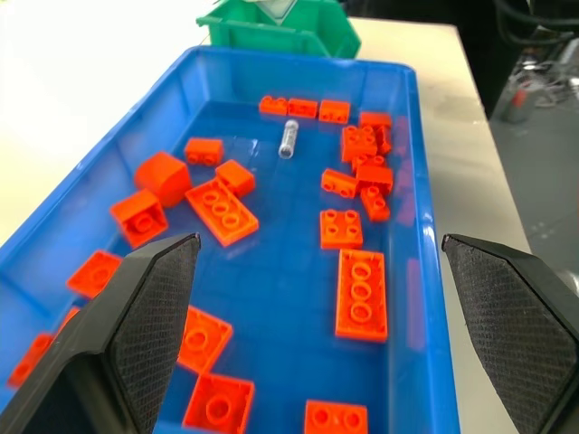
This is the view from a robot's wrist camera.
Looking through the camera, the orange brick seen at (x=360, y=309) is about 8.3 in away.
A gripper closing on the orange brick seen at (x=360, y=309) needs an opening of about 1.1 in.
